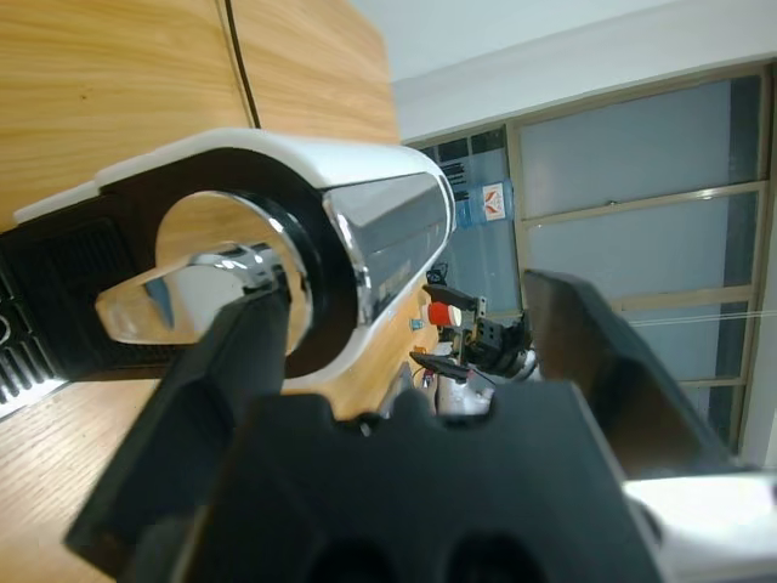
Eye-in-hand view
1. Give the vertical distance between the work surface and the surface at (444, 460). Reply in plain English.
Its height is 25.6 cm.
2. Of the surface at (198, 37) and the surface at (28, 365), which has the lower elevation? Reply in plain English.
It's the surface at (198, 37).
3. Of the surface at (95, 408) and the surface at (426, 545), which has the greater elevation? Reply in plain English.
The surface at (426, 545) is higher.
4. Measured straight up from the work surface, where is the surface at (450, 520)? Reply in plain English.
It's 25.7 cm up.
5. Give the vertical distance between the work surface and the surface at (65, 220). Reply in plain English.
It's 8.1 cm up.
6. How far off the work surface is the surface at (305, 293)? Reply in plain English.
It's 19.5 cm up.
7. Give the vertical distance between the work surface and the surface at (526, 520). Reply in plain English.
Its height is 26.6 cm.
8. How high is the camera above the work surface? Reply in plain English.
It's 26.8 cm up.
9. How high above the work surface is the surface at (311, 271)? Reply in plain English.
Its height is 19.8 cm.
